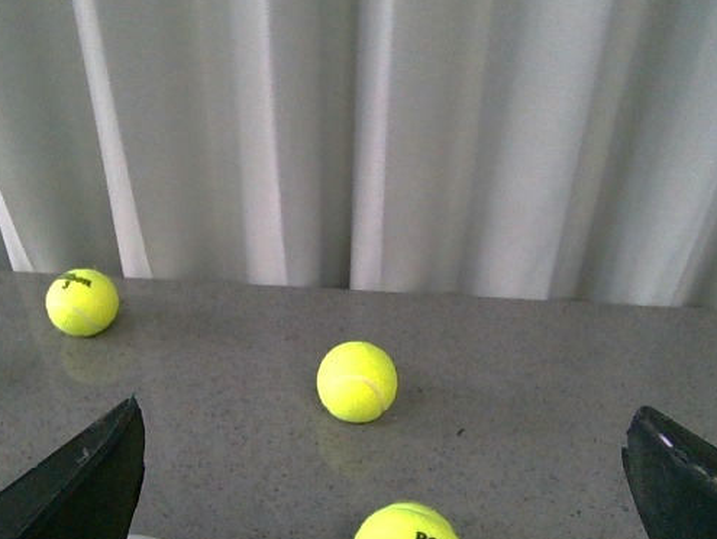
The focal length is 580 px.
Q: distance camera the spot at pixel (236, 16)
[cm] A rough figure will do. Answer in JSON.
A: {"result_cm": 56}
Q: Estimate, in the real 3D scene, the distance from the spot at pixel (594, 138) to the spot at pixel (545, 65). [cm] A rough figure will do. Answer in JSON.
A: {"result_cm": 10}
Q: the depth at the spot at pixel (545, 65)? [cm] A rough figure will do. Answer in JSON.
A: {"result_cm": 57}
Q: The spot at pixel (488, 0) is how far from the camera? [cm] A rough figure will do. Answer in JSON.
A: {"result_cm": 56}
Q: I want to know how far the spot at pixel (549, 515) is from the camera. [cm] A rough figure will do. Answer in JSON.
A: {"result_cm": 42}
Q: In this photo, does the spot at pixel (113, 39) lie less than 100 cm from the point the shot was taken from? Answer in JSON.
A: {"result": true}
